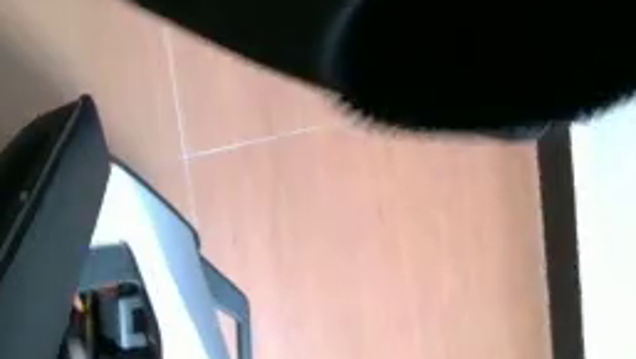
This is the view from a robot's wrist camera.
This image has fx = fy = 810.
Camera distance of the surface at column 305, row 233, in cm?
Approx. 141.0 cm.
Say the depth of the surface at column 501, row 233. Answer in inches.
Approx. 66.5 in.
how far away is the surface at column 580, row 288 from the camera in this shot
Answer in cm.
Approx. 174.9 cm.
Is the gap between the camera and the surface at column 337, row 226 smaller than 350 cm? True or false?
True.
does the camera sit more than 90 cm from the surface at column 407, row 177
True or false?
True.
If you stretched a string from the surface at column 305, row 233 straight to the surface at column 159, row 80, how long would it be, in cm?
Approx. 36.8 cm.
